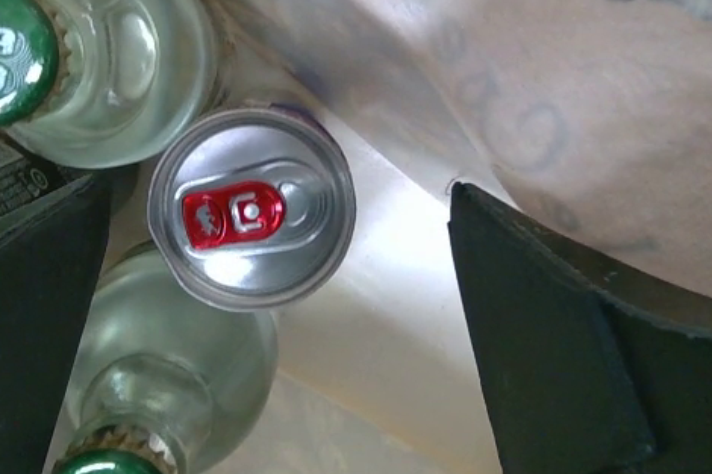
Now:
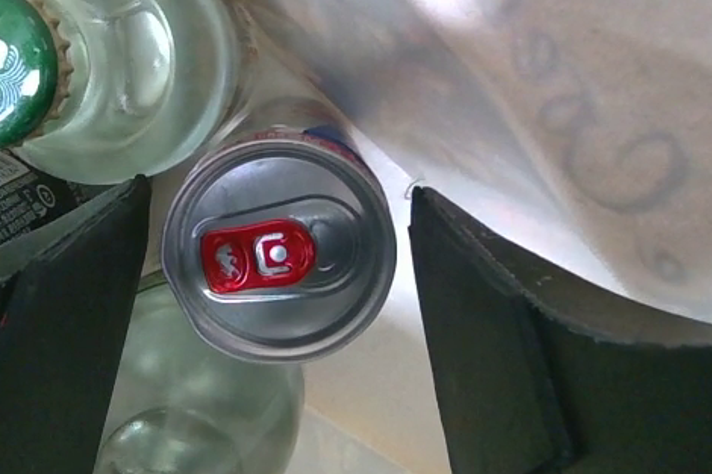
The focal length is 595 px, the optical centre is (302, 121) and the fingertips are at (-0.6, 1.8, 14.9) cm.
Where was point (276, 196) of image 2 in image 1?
[249, 160]
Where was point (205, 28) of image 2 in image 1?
[184, 21]
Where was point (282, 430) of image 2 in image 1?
[256, 378]
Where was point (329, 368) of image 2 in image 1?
[302, 333]
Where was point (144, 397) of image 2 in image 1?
[126, 345]
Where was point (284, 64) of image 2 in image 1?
[259, 55]
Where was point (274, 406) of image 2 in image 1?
[249, 352]
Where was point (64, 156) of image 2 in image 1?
[56, 141]
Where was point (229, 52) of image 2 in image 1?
[207, 43]
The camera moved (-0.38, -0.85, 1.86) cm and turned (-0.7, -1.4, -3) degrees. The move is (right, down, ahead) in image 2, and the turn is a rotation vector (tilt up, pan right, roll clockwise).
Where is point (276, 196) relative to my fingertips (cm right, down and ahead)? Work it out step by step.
Match in image 1: (249, 160)
Lens distortion: small
Corrected for the turn = (249, 160) rotated by (0.7, 1.4, 3) degrees = (262, 150)
Shift in y = 150 − 196 = -46 px
Pixels from centre = 150 − 121 = 29 px
Depth = (focal length × move down − pixels from centre × move ahead) / shift = (595 × (-0.85) − 29 × 1.86) / (-46) = (-505.75 − 53.94) / (-46) = -559.69 / (-46) = 12.2 cm
Right of the camera = (x − centre x) × depth / focal length = (276 − 302) × 12.2 / 595 = -0.5 cm
Down from the camera = (y − centre y) × depth / focal length = (196 − 121) × 12.2 / 595 = 1.5 cm
From the fingertips = (right, down, depth) − fingertips = (-0.5, 1.5, 12.2) − (-0.6, 1.8, 14.9) = (0.1, -0.3, -2.7) cm
Would closing now pinch that exact spot? no
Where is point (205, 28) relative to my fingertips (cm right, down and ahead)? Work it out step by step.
Match in image 1: (184, 21)
Lens distortion: small
Corrected for the turn = (184, 21) rotated by (0.7, 1.4, 3) degrees = (204, 8)
Shift in y = 8 − 28 = -20 px
Pixels from centre = 8 − 121 = -113 px
Depth = (focal length × move down − pixels from centre × move ahead) / shift = (595 × (-0.85) − (-113) × 1.86) / (-20) = (-505.75 − (-210.18)) / (-20) = -295.57 / (-20) = 14.8 cm
Right of the camera = (x − centre x) × depth / focal length = (205 − 302) × 14.8 / 595 = -2.4 cm
Down from the camera = (y − centre y) × depth / focal length = (28 − 121) × 14.8 / 595 = -2.3 cm
From the fingertips = (right, down, depth) − fingertips = (-2.4, -2.3, 14.8) − (-0.6, 1.8, 14.9) = (-1.8, -4.1, -0.1) cm
Would closing now pinch that exact spot? no
